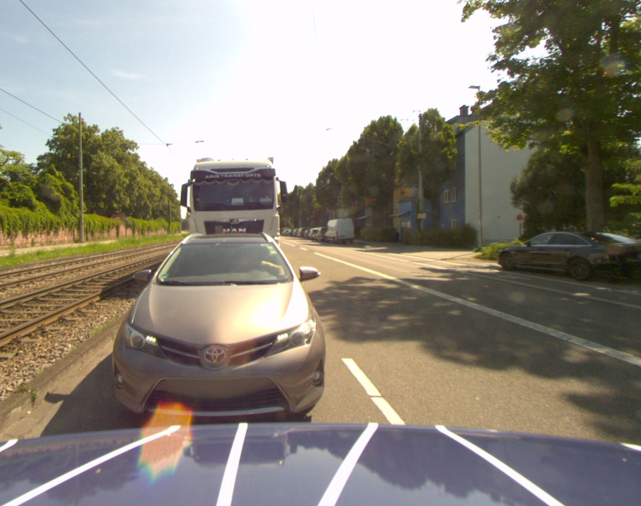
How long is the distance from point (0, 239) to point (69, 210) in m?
9.52

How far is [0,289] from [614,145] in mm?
23178

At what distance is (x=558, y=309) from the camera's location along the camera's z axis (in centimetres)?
860

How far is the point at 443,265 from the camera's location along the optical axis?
60.2 ft

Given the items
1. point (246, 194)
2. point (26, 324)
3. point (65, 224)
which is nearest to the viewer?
point (26, 324)

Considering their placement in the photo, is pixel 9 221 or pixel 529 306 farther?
pixel 9 221

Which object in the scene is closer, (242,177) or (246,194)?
(242,177)

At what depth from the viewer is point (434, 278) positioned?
1287 cm

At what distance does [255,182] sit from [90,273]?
8.21 meters

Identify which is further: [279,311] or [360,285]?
[360,285]

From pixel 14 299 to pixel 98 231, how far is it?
107ft

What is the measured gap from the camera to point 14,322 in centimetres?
614

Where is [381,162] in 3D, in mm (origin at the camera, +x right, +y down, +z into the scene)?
(5950, -9691, 42505)

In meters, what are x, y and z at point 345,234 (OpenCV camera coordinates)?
(2.18, -2.06, 41.50)

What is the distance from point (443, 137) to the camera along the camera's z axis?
3155cm

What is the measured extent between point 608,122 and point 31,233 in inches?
1164

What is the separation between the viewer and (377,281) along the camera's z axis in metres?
11.7

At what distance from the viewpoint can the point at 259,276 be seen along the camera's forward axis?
15.4ft

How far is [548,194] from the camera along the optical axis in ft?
72.4

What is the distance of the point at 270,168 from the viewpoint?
1238 cm

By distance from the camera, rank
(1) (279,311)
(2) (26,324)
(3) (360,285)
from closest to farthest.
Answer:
(1) (279,311)
(2) (26,324)
(3) (360,285)

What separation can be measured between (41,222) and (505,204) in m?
35.5

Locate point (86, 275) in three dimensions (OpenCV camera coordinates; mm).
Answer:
(-8358, 851, 12369)
